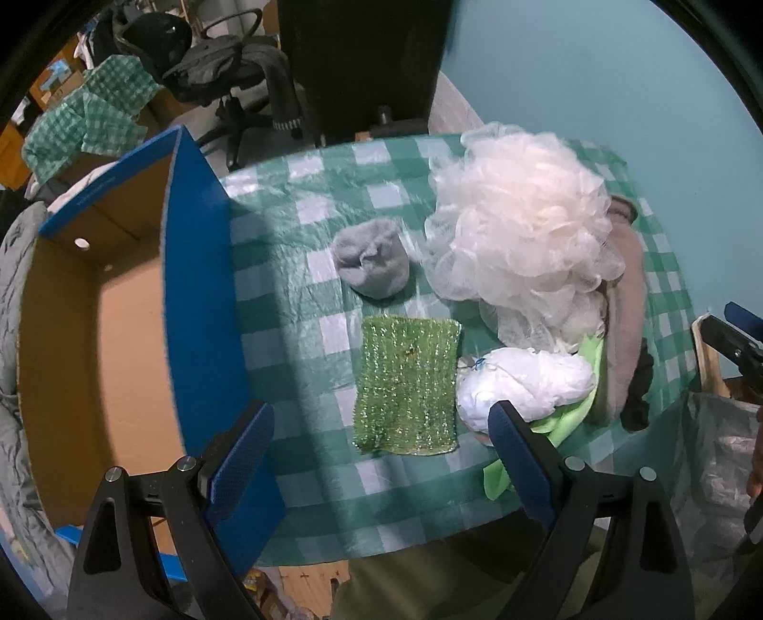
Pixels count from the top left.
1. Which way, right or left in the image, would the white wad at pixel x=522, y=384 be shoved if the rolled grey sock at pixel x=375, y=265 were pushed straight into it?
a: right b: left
a: right
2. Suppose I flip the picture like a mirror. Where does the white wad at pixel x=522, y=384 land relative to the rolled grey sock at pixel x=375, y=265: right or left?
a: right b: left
b: left
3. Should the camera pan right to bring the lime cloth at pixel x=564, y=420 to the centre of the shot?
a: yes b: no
a: yes
